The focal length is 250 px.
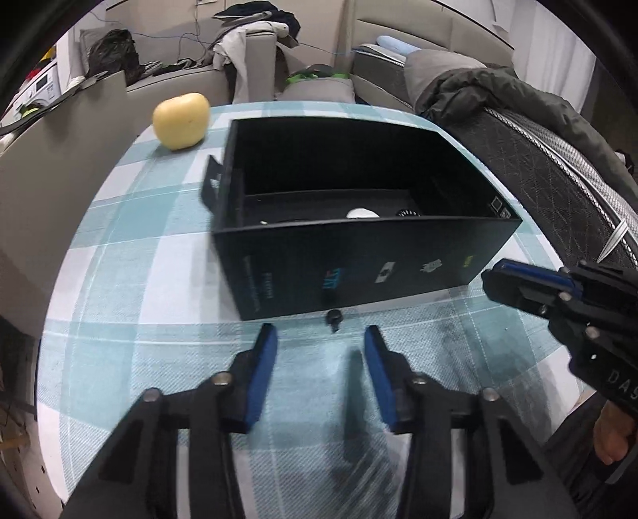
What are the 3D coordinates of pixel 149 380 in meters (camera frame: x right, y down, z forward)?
(-0.096, 0.061, 0.105)

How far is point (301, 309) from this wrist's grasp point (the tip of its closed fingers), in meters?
0.018

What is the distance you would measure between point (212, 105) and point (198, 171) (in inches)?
43.75

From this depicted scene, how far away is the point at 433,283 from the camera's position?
150mm

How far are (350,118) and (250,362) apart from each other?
173 mm

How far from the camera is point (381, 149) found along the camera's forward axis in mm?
184

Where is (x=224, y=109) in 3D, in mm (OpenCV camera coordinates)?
(-166, -288, 342)

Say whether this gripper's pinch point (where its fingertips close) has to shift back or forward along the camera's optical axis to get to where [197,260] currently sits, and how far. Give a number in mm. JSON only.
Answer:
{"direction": "forward", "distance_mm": 26}

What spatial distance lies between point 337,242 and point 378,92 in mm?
1376

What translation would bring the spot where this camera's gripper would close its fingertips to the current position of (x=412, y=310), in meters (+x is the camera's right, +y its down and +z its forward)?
(0.062, -0.009, 0.021)

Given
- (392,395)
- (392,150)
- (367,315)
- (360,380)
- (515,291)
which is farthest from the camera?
(392,150)

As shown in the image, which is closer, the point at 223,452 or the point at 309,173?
the point at 223,452

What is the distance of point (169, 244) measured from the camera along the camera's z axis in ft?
0.529

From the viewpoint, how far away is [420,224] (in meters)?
0.098

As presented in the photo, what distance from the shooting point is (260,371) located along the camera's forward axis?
0.085 meters

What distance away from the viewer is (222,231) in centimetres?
7.8

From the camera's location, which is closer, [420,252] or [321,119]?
[420,252]

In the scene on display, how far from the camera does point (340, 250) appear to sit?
101 millimetres

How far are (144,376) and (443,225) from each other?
0.177 m

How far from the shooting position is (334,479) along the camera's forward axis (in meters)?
0.089

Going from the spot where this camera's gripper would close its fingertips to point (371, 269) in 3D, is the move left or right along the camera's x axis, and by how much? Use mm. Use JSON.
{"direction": "right", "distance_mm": 26}

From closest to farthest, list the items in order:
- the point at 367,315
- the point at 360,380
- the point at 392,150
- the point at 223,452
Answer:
1. the point at 223,452
2. the point at 360,380
3. the point at 367,315
4. the point at 392,150

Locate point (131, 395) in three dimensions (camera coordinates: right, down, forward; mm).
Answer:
(-107, 71, 97)

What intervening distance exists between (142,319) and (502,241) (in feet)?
0.781

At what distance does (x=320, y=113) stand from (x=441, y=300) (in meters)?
0.352

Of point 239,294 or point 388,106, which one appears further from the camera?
point 388,106

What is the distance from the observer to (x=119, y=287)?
0.134m
